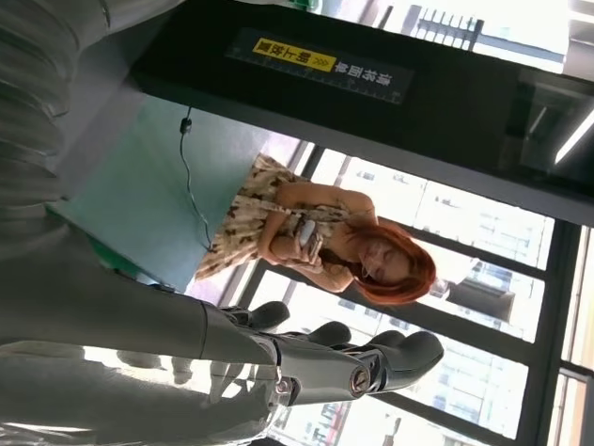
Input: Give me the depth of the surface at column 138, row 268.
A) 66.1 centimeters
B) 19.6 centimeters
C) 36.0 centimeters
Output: A) 66.1 centimeters
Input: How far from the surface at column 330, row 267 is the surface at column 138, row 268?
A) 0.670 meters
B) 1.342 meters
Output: A) 0.670 meters
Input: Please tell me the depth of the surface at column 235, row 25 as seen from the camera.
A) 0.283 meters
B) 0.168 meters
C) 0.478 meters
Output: C) 0.478 meters
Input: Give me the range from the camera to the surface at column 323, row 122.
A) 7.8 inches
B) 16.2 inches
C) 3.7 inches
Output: B) 16.2 inches
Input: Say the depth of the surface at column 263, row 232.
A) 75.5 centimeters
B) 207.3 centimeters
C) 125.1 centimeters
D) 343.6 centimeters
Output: C) 125.1 centimeters
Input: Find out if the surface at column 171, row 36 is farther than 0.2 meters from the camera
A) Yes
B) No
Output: A) Yes
